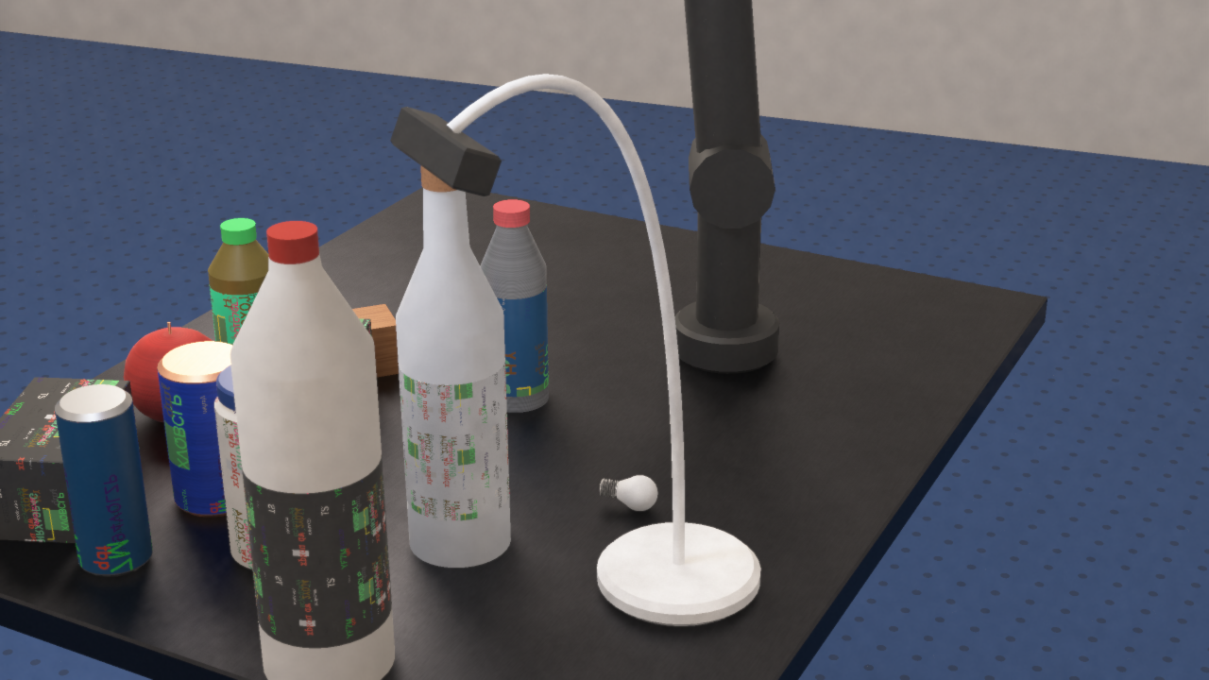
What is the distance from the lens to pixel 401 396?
1.246 metres

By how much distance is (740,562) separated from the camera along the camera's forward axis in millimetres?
1252

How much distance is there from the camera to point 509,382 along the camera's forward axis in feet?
4.871

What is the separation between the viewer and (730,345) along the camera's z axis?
1545mm

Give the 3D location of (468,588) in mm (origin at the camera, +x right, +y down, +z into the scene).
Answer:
(-98, 178, 1255)

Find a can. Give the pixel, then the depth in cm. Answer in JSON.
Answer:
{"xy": [104, 480], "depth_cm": 123.2}

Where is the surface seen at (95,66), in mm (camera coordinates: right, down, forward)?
(-1357, -730, 4671)

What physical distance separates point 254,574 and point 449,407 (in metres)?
0.182

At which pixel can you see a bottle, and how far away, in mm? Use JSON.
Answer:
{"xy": [452, 394], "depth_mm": 1218}

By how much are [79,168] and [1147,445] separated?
242.5 cm

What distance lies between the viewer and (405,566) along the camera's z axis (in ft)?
4.205

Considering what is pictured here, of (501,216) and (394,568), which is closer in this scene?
(394,568)

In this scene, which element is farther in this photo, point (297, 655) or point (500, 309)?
point (500, 309)

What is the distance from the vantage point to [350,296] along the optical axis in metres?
1.718

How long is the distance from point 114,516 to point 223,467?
0.084 meters

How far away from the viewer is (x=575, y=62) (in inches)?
172.97

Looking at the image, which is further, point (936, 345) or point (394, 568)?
point (936, 345)

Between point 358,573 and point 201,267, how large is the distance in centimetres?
243.2

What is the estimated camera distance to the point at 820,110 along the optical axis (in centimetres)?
421.7
